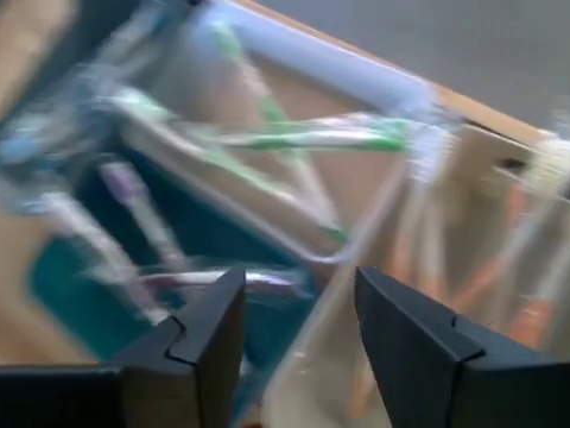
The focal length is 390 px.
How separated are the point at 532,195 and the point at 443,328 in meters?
0.152

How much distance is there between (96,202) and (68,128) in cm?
10.8

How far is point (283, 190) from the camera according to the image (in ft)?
0.873

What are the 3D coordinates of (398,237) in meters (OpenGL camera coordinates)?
(0.063, -0.013, -0.215)

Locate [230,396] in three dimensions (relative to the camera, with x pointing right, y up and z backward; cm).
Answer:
(-1.2, -3.9, -8.2)

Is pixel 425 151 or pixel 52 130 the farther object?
pixel 52 130

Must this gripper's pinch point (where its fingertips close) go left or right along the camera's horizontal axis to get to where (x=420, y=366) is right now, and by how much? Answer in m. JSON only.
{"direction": "right", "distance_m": 0.018}

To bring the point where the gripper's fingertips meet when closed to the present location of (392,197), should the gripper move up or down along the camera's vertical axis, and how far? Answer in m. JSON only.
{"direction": "up", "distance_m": 0.027}

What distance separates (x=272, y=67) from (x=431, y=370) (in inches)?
10.72

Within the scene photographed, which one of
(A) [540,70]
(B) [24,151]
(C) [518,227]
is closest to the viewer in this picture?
(C) [518,227]

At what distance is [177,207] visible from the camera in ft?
0.848

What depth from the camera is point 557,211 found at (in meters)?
0.185

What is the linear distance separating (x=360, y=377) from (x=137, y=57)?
11.59 inches

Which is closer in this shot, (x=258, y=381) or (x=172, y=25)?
(x=258, y=381)

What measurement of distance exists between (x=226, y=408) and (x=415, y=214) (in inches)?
6.46

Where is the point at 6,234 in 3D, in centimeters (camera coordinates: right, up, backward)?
(-27.2, -2.0, -36.0)

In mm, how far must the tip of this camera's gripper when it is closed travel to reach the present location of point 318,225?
162

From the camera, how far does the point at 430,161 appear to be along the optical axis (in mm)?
204

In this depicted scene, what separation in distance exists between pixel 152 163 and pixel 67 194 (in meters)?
0.062

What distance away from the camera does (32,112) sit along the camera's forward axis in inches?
12.86

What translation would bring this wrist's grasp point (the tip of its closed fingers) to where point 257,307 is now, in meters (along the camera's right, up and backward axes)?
(-0.023, -0.037, -0.118)

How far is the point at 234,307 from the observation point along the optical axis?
0.079 metres

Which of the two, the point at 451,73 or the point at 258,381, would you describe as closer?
the point at 258,381

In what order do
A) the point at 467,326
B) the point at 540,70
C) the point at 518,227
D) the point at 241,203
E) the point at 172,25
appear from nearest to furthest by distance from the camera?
the point at 467,326 < the point at 518,227 < the point at 241,203 < the point at 172,25 < the point at 540,70

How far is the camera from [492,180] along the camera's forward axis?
0.211 metres

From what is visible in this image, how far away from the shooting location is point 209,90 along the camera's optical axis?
315mm

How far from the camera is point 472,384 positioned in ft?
0.184
